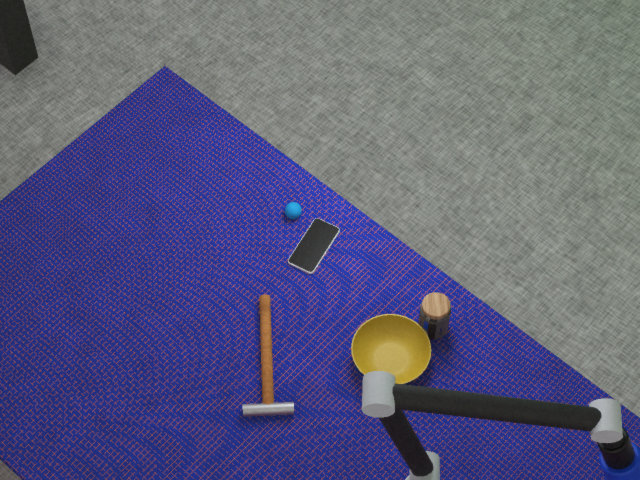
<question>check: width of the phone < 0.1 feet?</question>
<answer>no</answer>
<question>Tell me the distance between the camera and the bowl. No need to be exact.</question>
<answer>10 feet</answer>
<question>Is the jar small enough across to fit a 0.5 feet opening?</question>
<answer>yes</answer>
